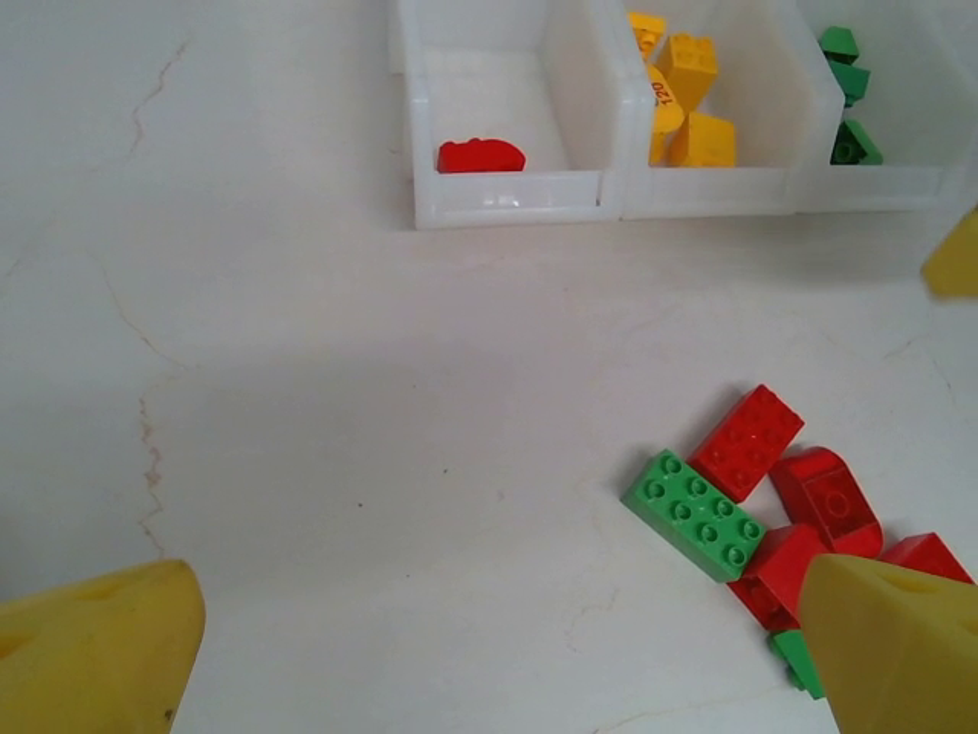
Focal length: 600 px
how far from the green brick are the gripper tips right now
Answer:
The gap from the gripper tips to the green brick is around 22.6 centimeters.
